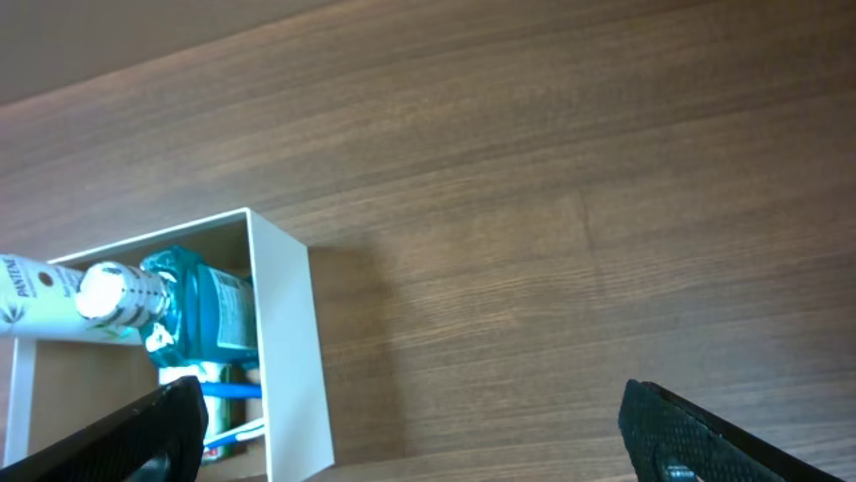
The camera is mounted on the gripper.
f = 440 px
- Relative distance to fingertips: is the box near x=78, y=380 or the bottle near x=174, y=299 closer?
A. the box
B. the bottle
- B
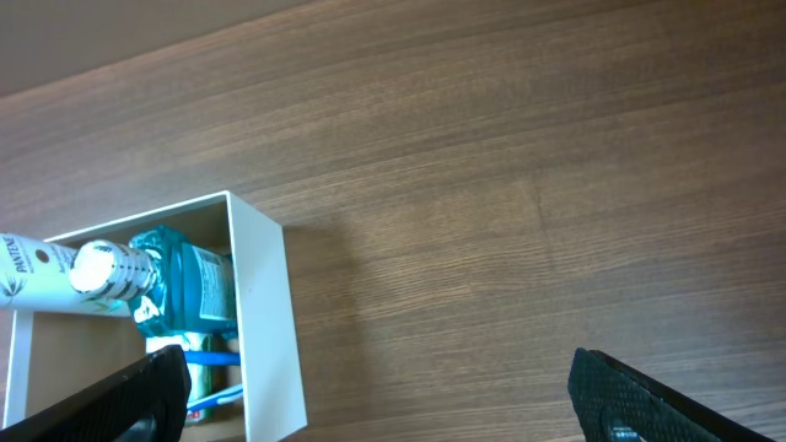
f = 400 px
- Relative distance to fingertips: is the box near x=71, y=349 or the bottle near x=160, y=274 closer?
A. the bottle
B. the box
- A
